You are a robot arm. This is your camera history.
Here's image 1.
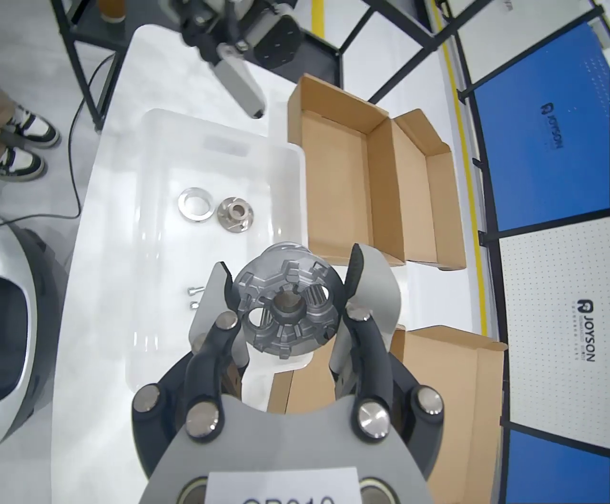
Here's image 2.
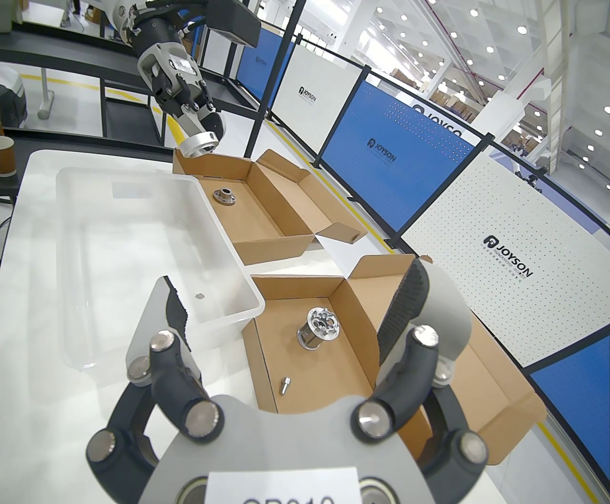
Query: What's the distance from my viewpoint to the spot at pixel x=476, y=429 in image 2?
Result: about 30.0 cm
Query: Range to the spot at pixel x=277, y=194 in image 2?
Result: about 60.8 cm
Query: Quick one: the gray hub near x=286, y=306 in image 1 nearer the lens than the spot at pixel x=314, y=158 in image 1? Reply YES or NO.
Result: YES
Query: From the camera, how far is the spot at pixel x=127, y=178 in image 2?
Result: about 36.1 cm
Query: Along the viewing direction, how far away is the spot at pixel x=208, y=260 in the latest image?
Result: about 38.3 cm
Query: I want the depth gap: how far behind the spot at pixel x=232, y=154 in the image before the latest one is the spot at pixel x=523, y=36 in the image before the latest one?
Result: about 109.7 cm
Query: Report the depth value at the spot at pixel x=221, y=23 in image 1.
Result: about 16.2 cm
